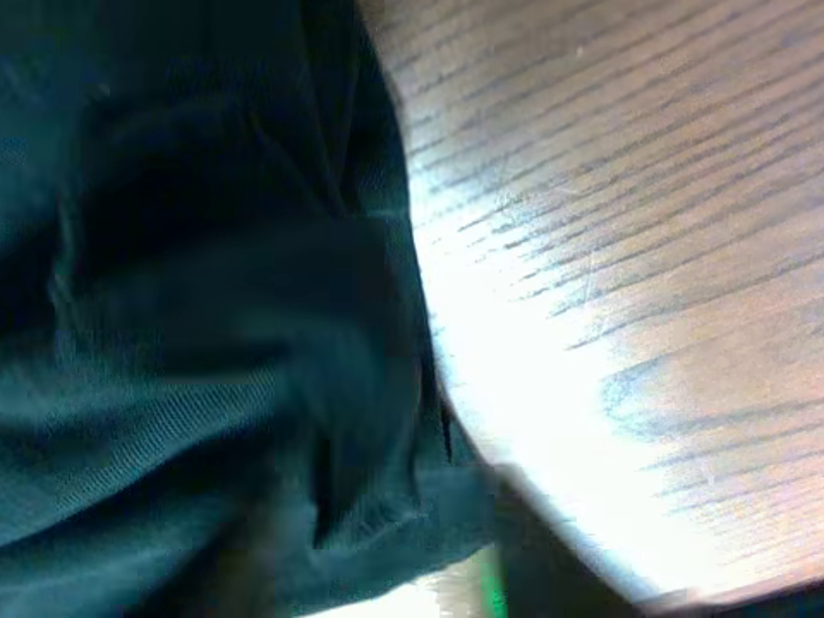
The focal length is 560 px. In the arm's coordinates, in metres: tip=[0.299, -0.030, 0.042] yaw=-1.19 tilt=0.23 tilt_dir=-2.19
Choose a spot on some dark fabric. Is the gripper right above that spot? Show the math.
Dark fabric: pixel (141, 421)
Going straight down, the gripper lands at: (356, 343)
Gap right in the picture ≈ -0.053 m
Gap up in the picture ≈ -0.016 m
Picture right, in the arm's axes = (cos(yaw), sin(yaw)) = (cos(-1.19), sin(-1.19)) = (0.372, -0.928)
Picture up, in the arm's axes = (-sin(yaw), cos(yaw)) = (0.928, 0.372)
Move = gap right × picture right + gap up × picture up = -0.053 × (0.372, -0.928) + (-0.016) × (0.928, 0.372) = (-0.035, 0.043) m
New position = tip + move = (0.299, -0.030) + (-0.035, 0.043) = (0.264, 0.013) m
Length of the move = √((-0.035)² + 0.043²) = 0.055 m
Lined up (within 0.02 m)? 0.055 ≥ 0.02, so no
